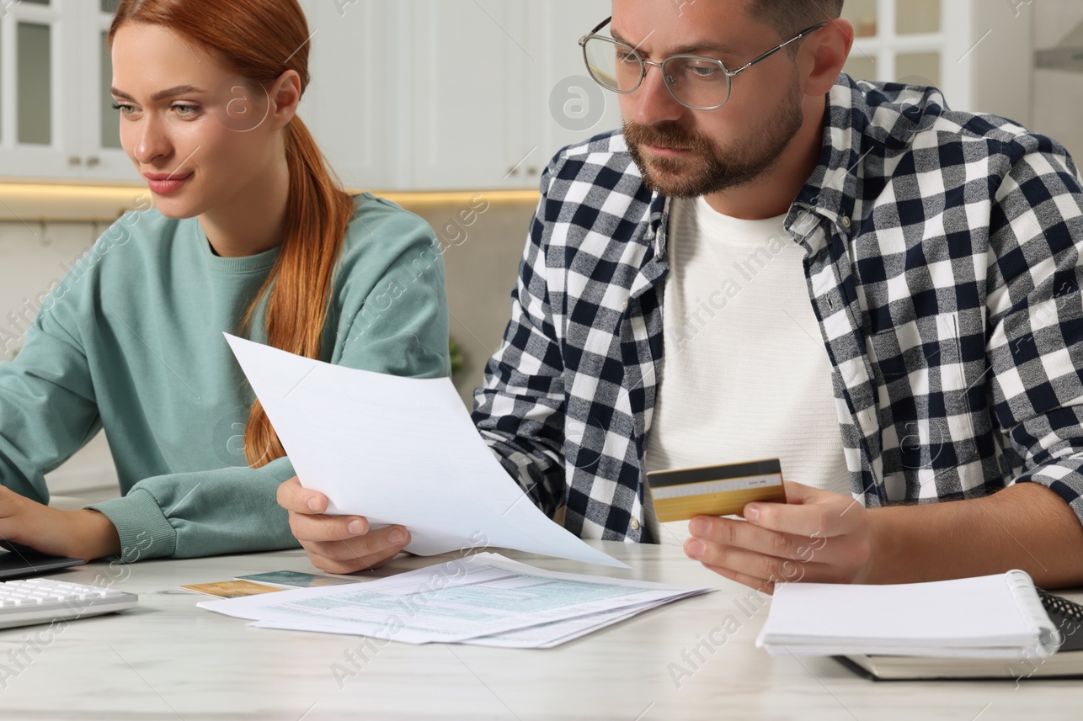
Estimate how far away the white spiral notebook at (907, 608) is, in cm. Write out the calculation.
Opposite edges: (758, 633), (1058, 633)
Real size ≈ 17.3 cm
Apparent size = 1058 − 758 = 300 px
Focal length ≈ 2980 px
Depth = focal length × real size / apparent size = 2980 × 17.3 / 300 = 171.8 cm
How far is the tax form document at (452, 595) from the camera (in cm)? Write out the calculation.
Opposite edges: (199, 604), (704, 592)
Real size ≈ 31.4 cm
Apparent size = √((704 − 199)² + (604 − 592)²) = 505 px
Depth = focal length × real size / apparent size = 2980 × 31.4 / 505 = 185.3 cm
